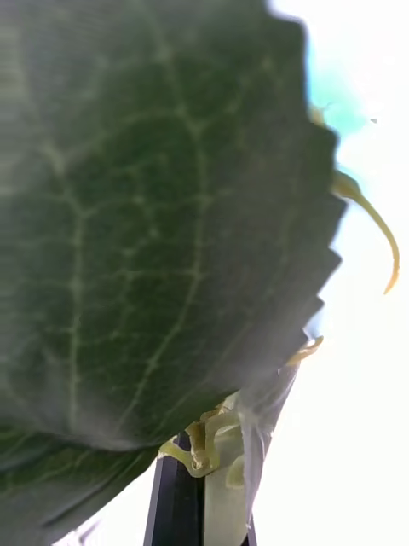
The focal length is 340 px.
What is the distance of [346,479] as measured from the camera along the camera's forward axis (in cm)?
34.8

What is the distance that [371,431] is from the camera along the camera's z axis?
13.09 inches

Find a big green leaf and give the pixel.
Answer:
(153,223)

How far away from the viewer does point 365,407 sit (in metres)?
0.331

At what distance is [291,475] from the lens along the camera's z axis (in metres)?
0.378

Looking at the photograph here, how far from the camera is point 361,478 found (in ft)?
1.113

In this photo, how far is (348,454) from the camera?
13.97 inches

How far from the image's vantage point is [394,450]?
31.8cm
